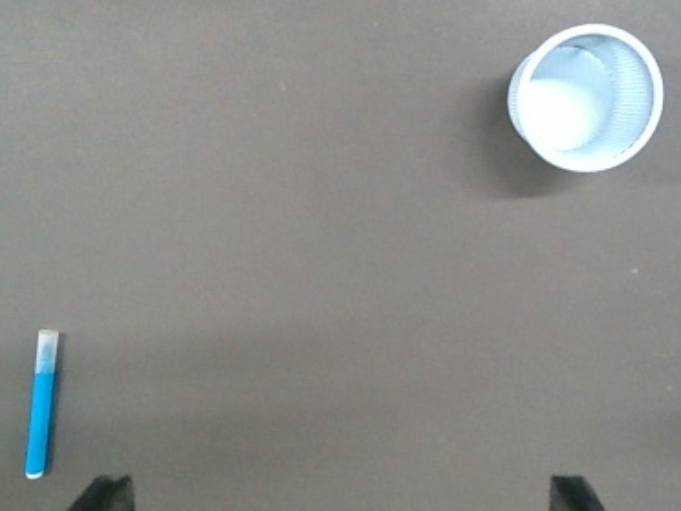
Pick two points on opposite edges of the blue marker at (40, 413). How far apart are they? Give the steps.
True size ≈ 13.3 cm
Endpoints: (34, 479), (48, 329)
Size in the image = sqrt((48 - 34)^2 + (479 - 329)^2) = 151 px
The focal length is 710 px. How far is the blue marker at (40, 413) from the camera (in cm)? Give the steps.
Distance from the camera = focal length * true size / size in the image = 710 * 13.3 / 151 = 62.5 cm
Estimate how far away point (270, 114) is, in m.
0.547
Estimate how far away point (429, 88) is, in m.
0.538
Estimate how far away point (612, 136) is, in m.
0.494
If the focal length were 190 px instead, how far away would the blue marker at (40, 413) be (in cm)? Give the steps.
Distance from the camera = focal length * true size / size in the image = 190 * 13.3 / 151 = 16.7 cm
